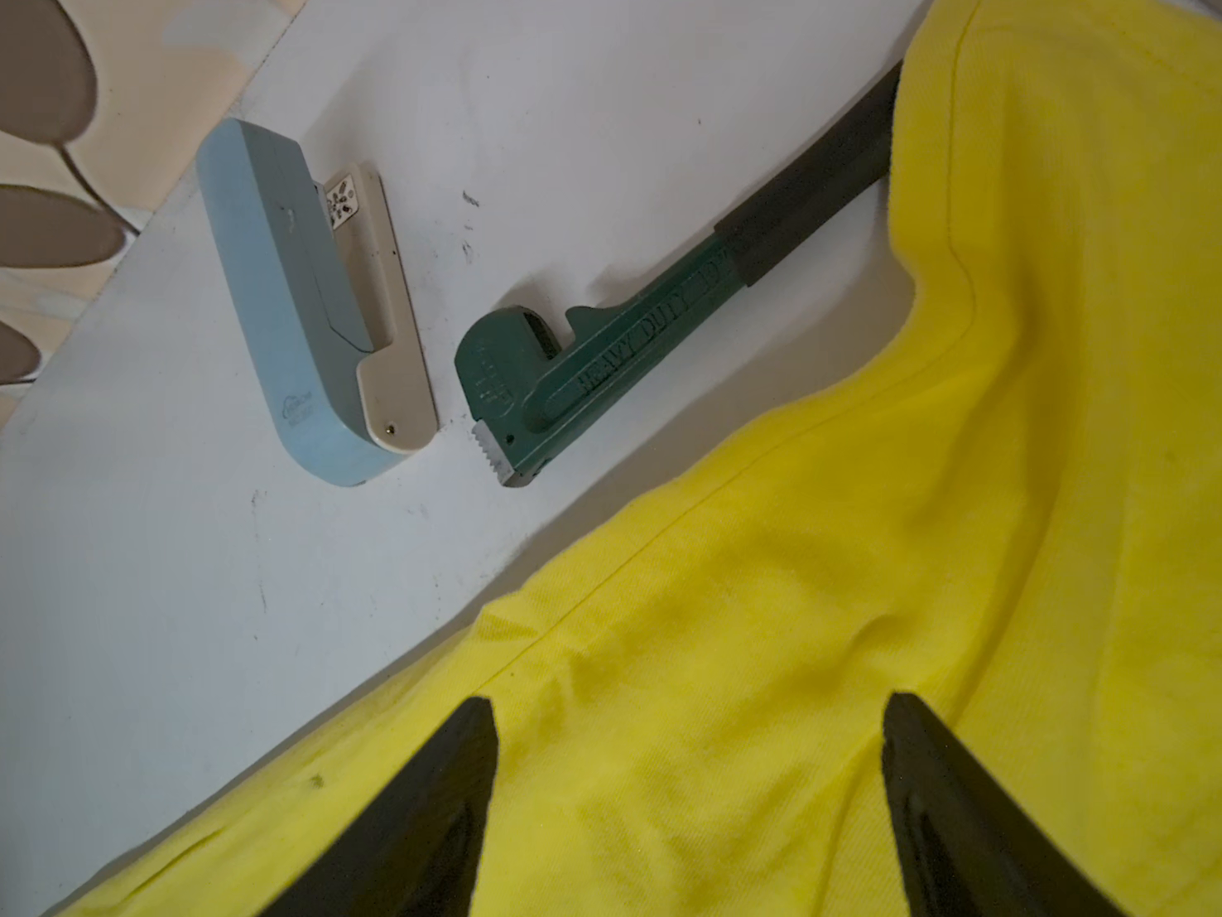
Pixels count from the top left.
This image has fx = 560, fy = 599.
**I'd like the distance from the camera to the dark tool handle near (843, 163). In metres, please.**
Approximately 0.180 metres.

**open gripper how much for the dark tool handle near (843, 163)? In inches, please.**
Approximately 0.8 inches.

